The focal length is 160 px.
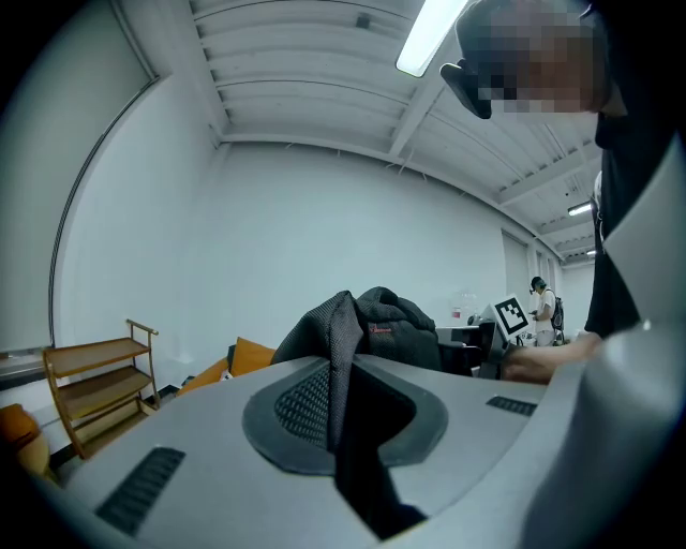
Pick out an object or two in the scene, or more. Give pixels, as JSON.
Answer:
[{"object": "strap", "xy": [340, 364]}]

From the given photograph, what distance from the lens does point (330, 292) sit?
1255 mm

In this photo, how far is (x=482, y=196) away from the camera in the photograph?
4.958 feet

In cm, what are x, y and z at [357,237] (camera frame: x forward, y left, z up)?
(132.9, -11.5, 29.5)

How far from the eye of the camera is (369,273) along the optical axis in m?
1.318

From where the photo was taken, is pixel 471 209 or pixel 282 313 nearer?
pixel 282 313

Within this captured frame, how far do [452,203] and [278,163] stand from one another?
6.140 feet

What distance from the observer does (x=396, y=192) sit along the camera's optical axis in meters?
1.430

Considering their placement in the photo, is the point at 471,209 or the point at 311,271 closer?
the point at 311,271

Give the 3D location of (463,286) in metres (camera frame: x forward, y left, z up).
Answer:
(1.468, -1.254, -0.147)

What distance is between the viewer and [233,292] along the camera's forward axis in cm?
112.5

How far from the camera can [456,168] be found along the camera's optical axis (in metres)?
1.399

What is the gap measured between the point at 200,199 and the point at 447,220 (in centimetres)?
239.7

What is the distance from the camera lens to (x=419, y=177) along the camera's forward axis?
59.01 inches

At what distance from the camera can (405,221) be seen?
1417 millimetres

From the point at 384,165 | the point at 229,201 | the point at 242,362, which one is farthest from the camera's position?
the point at 384,165

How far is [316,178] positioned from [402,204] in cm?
83.1

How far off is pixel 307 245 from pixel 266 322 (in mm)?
685
